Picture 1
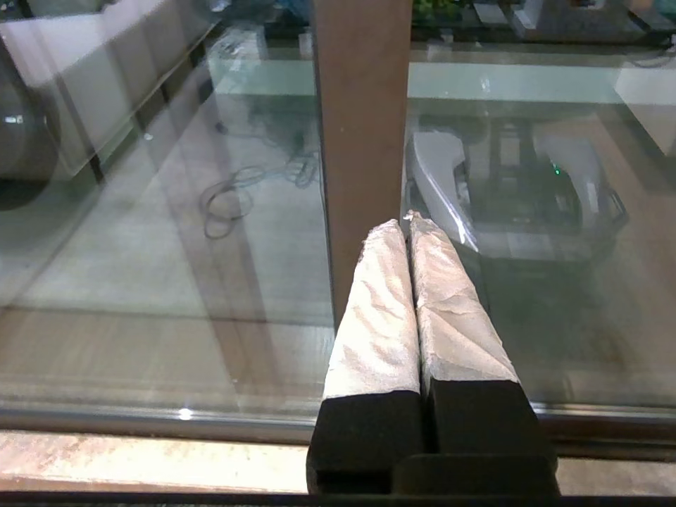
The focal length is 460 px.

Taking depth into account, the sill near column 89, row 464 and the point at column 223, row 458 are 26.0 cm apart.
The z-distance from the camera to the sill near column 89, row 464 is 91.7 cm.
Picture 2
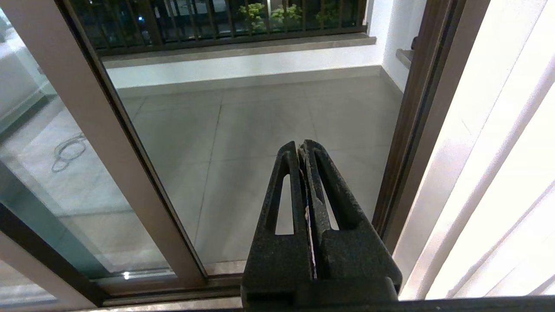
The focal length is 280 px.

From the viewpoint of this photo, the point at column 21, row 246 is 65.1 cm away.
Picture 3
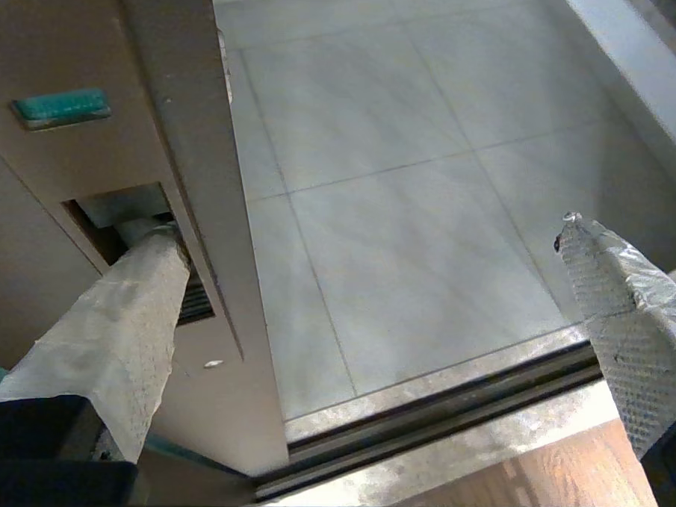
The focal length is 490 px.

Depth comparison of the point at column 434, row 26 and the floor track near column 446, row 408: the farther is the point at column 434, row 26.
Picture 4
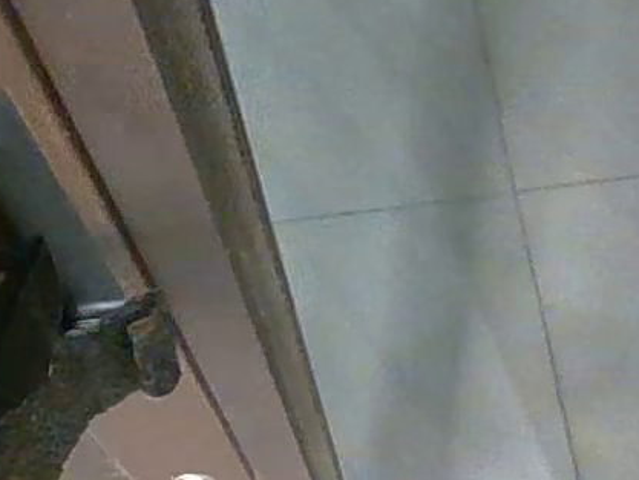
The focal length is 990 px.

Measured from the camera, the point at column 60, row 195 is 23.5 cm away.
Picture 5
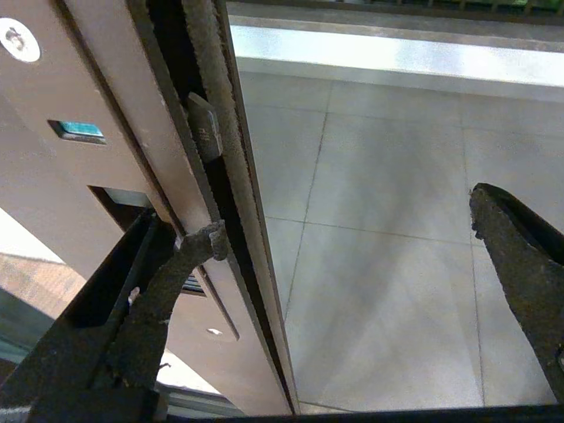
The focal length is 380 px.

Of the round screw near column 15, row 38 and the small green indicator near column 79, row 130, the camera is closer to the round screw.
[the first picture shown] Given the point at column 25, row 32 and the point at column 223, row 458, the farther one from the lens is the point at column 223, row 458.
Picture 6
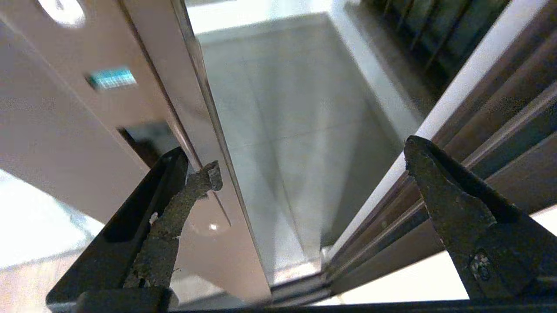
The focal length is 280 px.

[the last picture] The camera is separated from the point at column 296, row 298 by 108.5 cm.
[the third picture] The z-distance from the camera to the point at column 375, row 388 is 134.8 cm.
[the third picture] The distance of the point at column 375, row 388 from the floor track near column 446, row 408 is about 20.3 cm.
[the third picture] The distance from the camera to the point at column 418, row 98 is 173.6 cm.
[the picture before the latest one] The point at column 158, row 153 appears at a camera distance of 18.7 cm.
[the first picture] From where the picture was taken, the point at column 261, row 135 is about 47.6 cm away.
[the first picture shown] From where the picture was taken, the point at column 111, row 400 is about 95.2 cm away.
